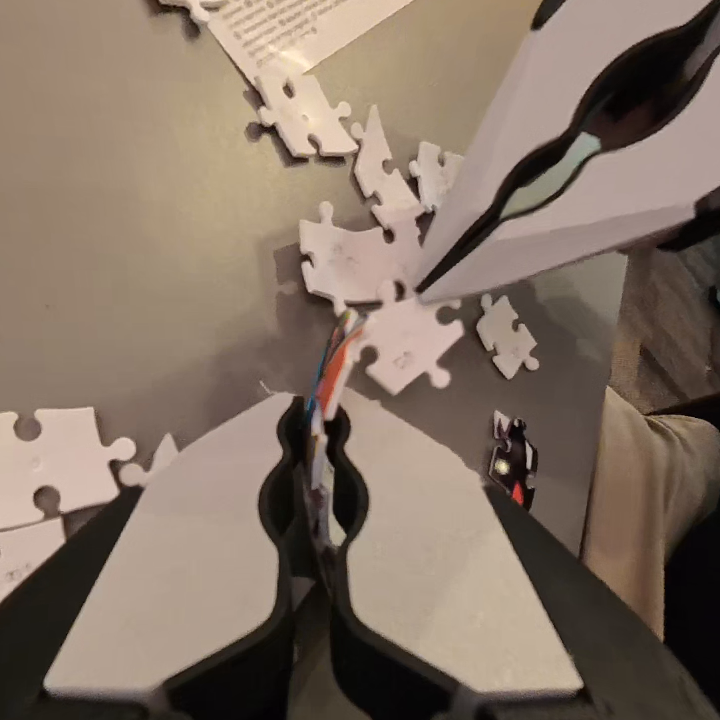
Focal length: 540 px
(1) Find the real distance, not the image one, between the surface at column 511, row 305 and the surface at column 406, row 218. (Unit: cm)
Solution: Roughly 6.3 centimeters in a straight line.
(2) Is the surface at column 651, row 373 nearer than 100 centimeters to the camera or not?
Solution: no
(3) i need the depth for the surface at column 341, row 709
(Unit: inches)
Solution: About 5.6 inches.
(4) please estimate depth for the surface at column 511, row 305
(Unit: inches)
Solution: 9.5 inches.
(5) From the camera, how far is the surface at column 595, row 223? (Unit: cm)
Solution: Looks like 14.1 centimeters.
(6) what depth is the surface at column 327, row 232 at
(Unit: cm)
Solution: Approximately 18.2 centimeters.
